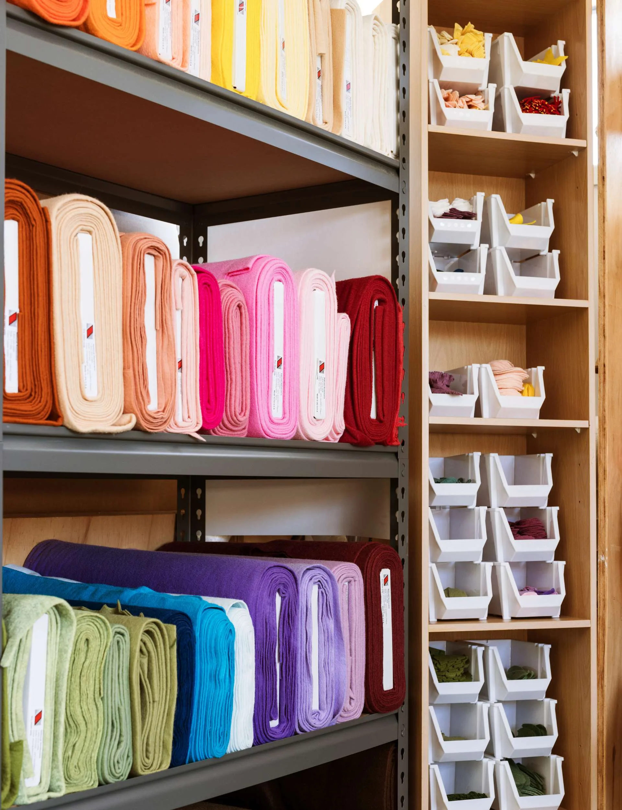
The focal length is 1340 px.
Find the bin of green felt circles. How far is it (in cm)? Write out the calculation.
Position in the image: (522, 728)
Opposite edges: (490, 736), (556, 719)
Size in the image = sqrt((556 - 490)**2 + (736 - 719)**2) = 68 px
Physical size ~ 10.8 cm
Distance = focal length * physical size / size in the image = 1340 * 10.8 / 68 = 212.8 cm
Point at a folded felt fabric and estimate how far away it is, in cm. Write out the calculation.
Position in the image: (88, 314)
Opposite edges: (78, 194), (96, 431)
Size in the image = sqrt((96 - 78)**2 + (431 - 194)**2) = 238 px
Physical size ~ 25.6 cm
Distance = focal length * physical size / size in the image = 1340 * 25.6 / 238 = 144.1 cm
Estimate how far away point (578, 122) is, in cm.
217.4
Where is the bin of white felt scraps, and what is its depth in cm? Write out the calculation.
Position in the image: (526, 69)
Opposite edges: (490, 59), (563, 74)
Size in the image = sqrt((563 - 490)**2 + (74 - 59)**2) = 75 px
Physical size ~ 12.0 cm
Distance = focal length * physical size / size in the image = 1340 * 12.0 / 75 = 214.4 cm
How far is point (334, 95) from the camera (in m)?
1.750
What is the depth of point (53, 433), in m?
1.407
